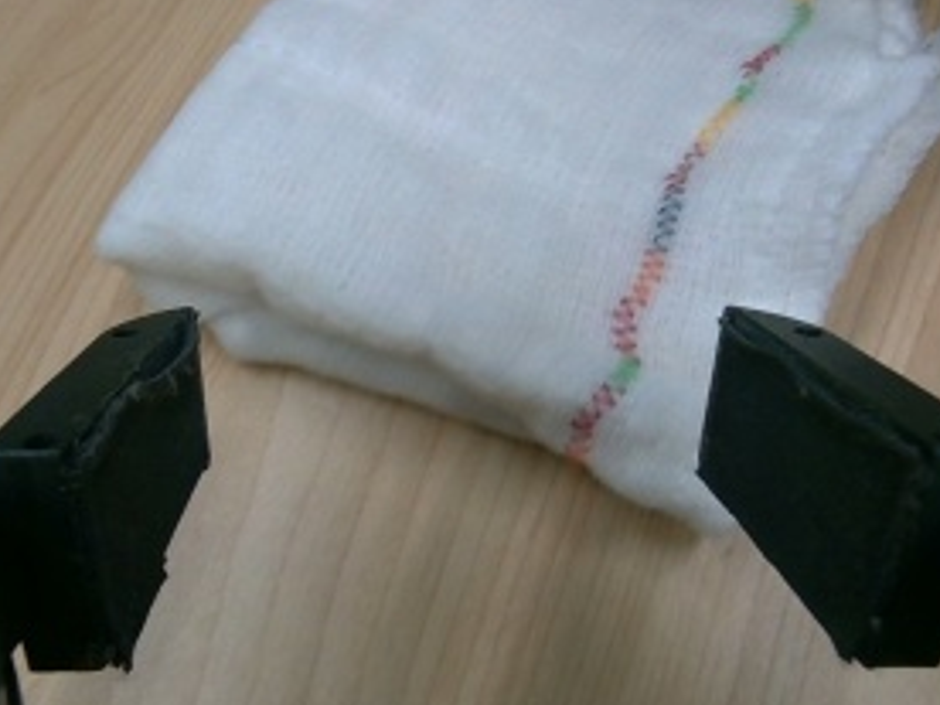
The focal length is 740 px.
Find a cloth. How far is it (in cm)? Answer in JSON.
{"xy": [498, 161], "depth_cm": 13.8}
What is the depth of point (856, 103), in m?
0.132
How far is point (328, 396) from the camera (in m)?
0.155
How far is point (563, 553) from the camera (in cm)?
13.5
